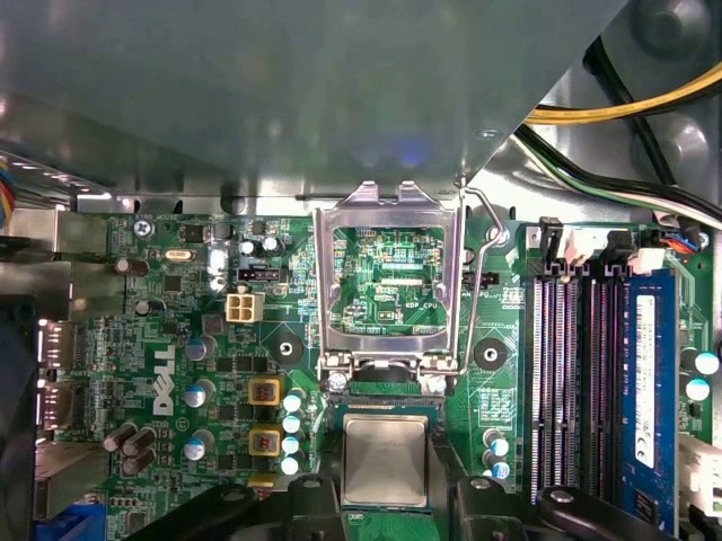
Q1. depth from camera for the green motherboard @ 169,338
Answer in a sentence.
A1. It's roughly 16.8 cm from the lens.

Q2. How far is the spot at 580,358 from me, looking through this camera? Answer in a sentence.
A2. That's 16.0 cm.

Q3. Which sits further from the lens, the spot at 703,104 or the spot at 122,73? Answer in a sentence.
A3. The spot at 703,104 lies farther out.

Q4. How much distance separates the camera from the cpu @ 384,459? Tell me briefly.
A4. 15.6 cm.

Q5. the spot at 199,253 further than 10 cm from cam
A5. Yes

